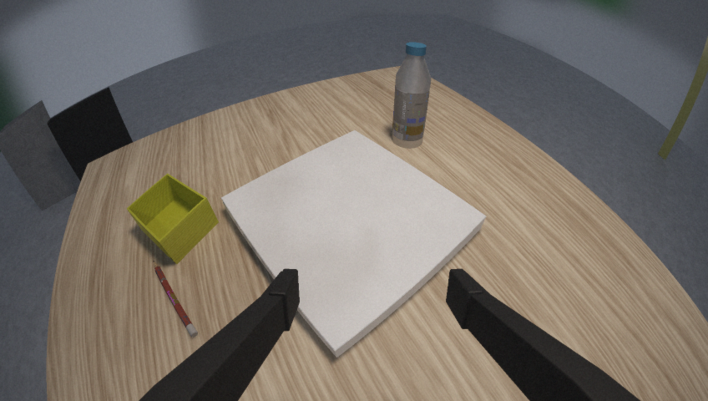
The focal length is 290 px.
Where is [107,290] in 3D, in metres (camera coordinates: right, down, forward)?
(-0.337, 0.122, 0.289)

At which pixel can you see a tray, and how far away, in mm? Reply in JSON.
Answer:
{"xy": [169, 211], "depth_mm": 386}

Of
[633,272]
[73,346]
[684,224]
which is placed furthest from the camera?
[684,224]

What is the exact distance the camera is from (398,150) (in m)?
0.480

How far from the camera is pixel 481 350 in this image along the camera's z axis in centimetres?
25.1

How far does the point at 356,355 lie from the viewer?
0.256 meters

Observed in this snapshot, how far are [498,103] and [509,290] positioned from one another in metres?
2.211

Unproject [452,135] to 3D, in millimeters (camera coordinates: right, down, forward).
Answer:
(183, -119, 513)

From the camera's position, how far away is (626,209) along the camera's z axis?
1.250m

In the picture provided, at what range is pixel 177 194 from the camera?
1.329 feet

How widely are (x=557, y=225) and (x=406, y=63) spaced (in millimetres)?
327

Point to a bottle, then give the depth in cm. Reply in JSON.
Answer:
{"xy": [411, 98], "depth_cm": 41.7}

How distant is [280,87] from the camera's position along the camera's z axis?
2272 mm

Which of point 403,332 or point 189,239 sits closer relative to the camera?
point 403,332

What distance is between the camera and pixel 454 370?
23.9 centimetres

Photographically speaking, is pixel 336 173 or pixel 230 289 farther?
pixel 336 173

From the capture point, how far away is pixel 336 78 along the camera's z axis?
0.703m

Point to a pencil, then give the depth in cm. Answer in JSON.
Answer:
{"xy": [175, 302], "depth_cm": 28.0}

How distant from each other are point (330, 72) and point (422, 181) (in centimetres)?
238.8

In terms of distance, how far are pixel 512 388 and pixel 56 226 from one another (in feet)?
7.643

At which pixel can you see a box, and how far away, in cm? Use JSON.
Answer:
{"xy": [351, 232], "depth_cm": 32.9}
